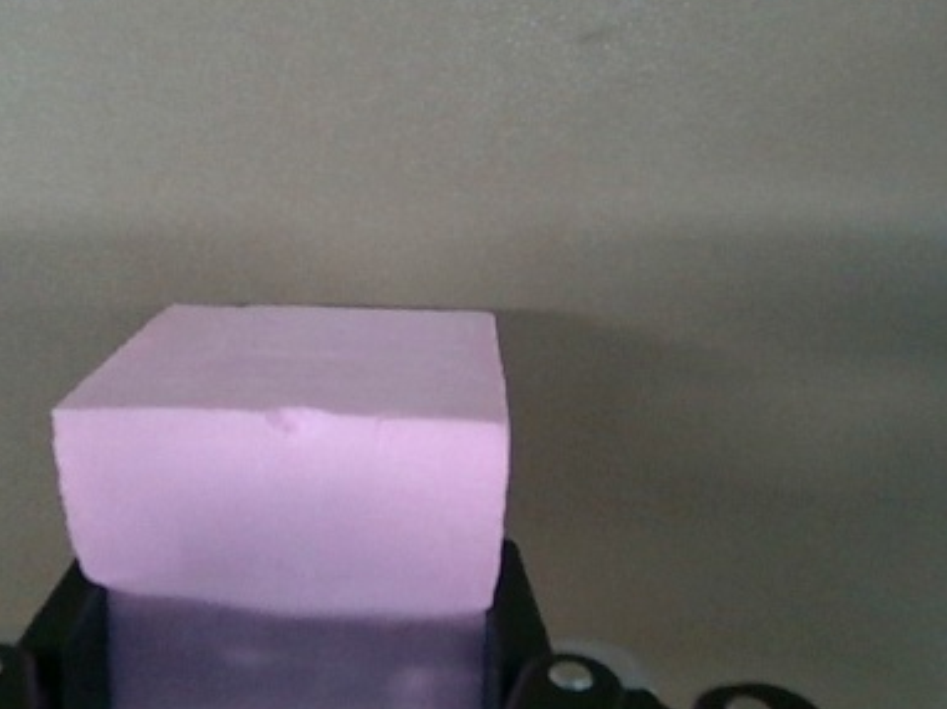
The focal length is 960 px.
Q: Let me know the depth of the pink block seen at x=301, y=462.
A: Close to 12.7 centimetres.
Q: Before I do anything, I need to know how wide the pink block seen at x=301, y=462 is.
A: 6.0 centimetres wide.
